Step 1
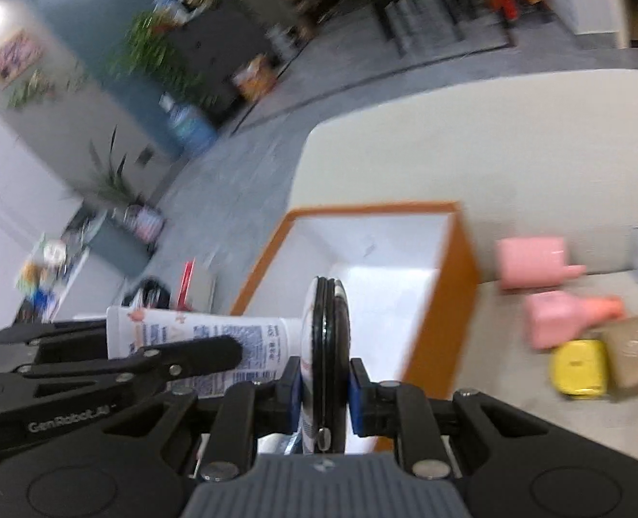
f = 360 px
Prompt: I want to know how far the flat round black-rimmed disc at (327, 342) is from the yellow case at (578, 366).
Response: 10.2 inches

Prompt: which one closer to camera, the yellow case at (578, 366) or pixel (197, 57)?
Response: the yellow case at (578, 366)

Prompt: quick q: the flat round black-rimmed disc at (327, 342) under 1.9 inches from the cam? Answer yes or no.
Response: no

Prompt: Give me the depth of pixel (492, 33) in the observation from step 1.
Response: 58.2 inches

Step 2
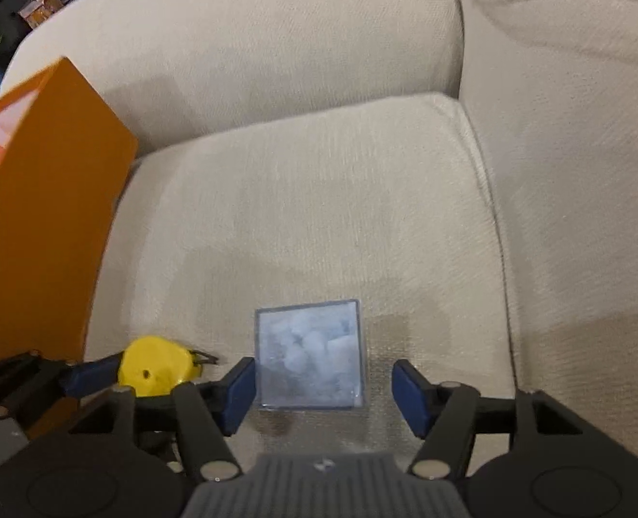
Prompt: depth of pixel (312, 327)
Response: 5.2 inches

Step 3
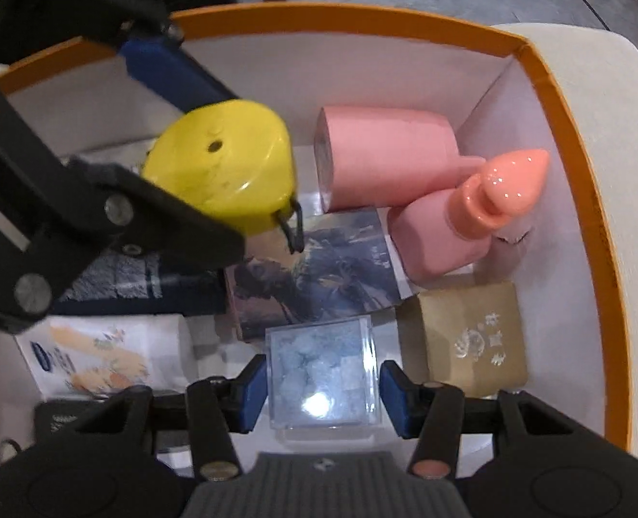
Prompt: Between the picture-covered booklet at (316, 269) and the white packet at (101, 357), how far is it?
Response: 4.6 inches

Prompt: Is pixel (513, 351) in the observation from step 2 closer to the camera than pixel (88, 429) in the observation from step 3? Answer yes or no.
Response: no

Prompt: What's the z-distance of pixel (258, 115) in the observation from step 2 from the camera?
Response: 10.6 inches

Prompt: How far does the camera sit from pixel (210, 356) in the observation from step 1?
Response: 6.3 inches

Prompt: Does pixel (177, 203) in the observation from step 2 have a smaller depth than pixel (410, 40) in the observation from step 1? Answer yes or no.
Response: yes

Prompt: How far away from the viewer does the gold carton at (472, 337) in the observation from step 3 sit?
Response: 5.8 inches

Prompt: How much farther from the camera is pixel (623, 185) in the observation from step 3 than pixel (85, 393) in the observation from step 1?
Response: 2.0 inches

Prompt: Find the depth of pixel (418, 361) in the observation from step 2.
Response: 7.4 inches

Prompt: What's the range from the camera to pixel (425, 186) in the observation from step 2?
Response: 8.9 inches

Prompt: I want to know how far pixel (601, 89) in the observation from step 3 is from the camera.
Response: 6.4 inches

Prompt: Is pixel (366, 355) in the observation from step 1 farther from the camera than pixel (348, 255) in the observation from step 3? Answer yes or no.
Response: yes

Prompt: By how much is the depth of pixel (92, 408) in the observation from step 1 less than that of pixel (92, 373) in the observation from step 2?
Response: 2.5 inches

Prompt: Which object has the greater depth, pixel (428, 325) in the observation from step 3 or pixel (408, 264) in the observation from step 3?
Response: pixel (408, 264) in the observation from step 3

